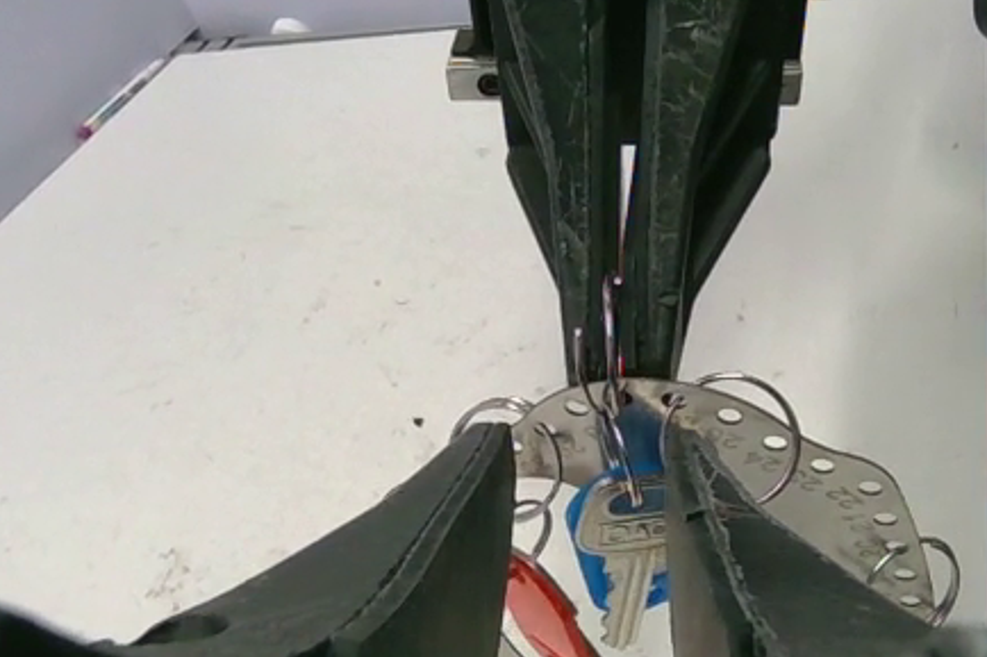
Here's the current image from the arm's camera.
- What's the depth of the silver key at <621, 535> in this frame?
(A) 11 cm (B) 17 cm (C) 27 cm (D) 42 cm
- B
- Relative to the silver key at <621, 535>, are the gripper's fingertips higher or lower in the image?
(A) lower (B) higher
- B
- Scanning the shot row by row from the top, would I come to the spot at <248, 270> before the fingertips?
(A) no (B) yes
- B
